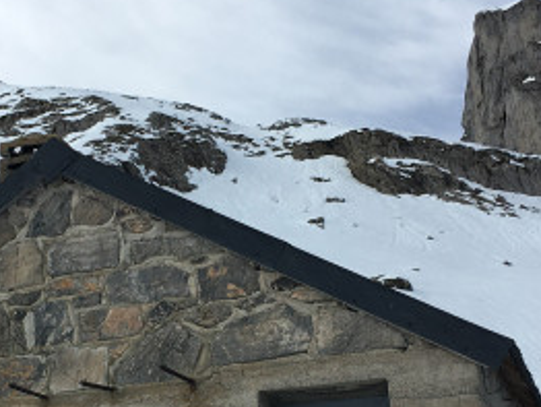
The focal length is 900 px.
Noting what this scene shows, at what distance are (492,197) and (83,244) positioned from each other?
47.6m

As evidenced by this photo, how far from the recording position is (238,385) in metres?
6.27

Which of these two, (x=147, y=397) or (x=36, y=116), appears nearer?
(x=147, y=397)

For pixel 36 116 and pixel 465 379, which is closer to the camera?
pixel 465 379

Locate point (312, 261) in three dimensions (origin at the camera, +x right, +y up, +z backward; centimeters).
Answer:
(29, -40, -626)

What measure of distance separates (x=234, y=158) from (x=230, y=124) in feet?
32.9

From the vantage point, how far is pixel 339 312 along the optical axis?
20.4 ft

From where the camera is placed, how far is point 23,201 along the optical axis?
733cm

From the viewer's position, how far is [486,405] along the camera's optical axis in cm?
586

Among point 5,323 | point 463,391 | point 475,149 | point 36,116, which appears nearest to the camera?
point 463,391

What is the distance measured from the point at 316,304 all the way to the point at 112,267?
1.67 metres

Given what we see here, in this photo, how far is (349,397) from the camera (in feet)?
21.4

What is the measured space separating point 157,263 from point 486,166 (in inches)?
2093

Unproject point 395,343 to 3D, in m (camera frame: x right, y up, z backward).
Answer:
(0.83, -0.95, -6.06)

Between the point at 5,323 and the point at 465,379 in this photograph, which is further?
the point at 5,323

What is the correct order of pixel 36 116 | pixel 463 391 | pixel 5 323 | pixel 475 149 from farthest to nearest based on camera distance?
pixel 36 116, pixel 475 149, pixel 5 323, pixel 463 391

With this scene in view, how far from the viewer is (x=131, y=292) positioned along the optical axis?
676 centimetres

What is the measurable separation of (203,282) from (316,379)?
3.72ft

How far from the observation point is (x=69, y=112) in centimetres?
7009

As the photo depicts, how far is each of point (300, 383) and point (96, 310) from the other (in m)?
1.75

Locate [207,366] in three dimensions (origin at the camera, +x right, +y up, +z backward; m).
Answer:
(-0.45, -1.18, -6.38)

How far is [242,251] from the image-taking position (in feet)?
21.3

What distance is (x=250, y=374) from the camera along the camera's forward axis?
627 cm
